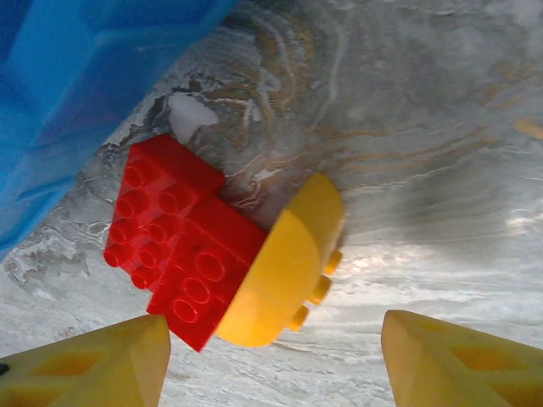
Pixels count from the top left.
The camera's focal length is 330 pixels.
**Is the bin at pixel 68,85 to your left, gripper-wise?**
yes

